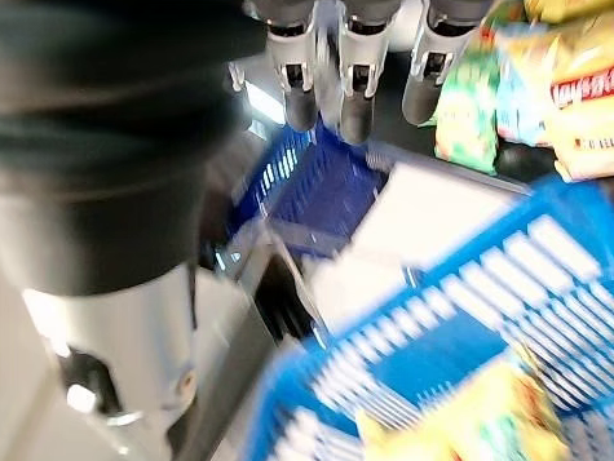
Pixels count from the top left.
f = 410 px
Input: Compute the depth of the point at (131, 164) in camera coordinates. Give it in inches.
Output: It's roughly 2.5 in from the lens.
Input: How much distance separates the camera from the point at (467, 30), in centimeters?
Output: It's 12.8 cm away.
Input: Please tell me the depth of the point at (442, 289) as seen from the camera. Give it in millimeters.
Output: Approximately 328 mm.
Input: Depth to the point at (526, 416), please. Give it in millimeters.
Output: Somewhere near 311 mm.
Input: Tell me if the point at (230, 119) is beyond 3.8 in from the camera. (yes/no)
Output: No
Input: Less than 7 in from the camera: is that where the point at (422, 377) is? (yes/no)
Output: No
